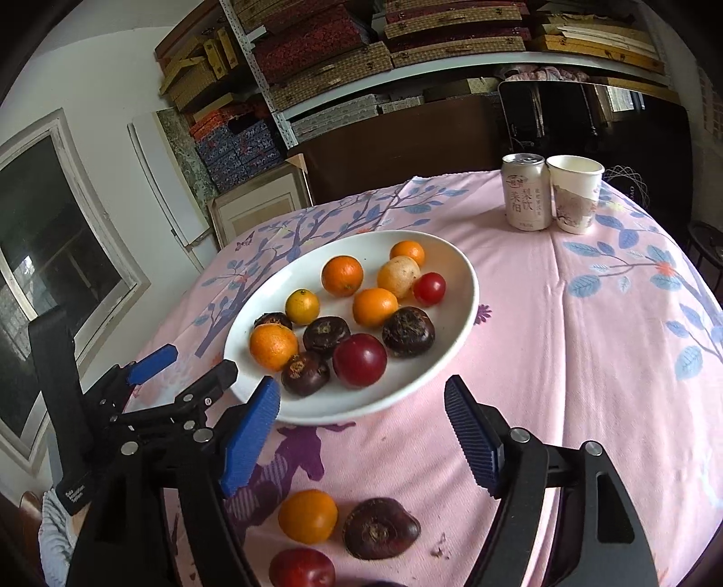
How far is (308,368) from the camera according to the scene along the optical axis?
21.7 cm

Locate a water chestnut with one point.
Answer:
(381, 527)

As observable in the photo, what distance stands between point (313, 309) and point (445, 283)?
0.431ft

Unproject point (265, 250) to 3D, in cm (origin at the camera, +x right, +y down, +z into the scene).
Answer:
(-19.7, -11.5, 52.6)

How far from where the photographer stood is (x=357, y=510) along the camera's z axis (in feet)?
0.431

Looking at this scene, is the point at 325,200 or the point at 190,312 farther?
the point at 325,200

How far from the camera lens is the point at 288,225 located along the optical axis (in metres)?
0.575

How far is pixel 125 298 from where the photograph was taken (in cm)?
100.6

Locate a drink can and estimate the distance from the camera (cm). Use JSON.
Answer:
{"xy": [526, 192], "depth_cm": 26.4}

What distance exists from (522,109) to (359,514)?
1110mm

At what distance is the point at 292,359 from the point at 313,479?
103 millimetres

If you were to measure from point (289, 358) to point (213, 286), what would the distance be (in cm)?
35.9

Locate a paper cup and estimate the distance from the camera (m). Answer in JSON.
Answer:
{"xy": [576, 192], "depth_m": 0.221}

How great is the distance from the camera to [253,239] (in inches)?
24.33

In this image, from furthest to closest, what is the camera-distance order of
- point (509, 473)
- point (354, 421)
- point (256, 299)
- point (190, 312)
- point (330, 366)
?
point (190, 312) → point (256, 299) → point (330, 366) → point (354, 421) → point (509, 473)

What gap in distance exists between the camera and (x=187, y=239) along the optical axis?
1277mm

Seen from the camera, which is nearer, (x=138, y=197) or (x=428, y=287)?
(x=428, y=287)

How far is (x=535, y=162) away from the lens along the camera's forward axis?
24.4 centimetres

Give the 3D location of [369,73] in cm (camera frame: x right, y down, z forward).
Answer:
(2.3, -90.8, 79.2)

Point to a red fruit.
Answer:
[301,568]

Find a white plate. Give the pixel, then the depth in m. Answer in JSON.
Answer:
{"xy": [457, 267], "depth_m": 0.254}

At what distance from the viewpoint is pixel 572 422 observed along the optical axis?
5.24 inches
